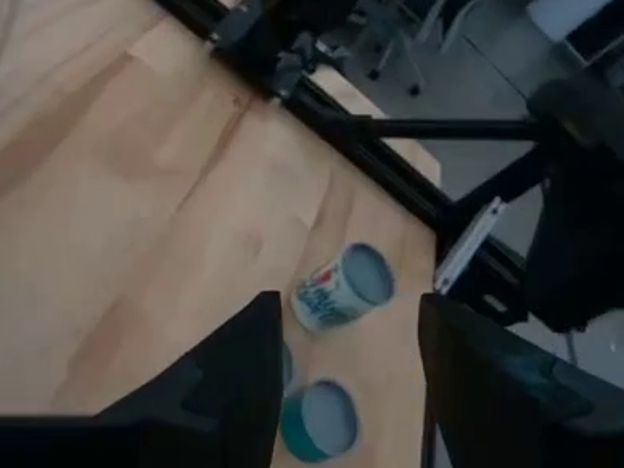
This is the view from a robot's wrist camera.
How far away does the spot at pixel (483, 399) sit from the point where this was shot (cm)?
7.6 cm.
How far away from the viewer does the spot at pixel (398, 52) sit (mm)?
3396 mm.
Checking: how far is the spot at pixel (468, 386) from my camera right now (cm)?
8.0 cm.
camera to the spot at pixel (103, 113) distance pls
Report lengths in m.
0.498 m.
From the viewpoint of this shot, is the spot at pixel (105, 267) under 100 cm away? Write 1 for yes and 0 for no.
1
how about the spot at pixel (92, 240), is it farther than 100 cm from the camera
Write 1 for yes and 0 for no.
0
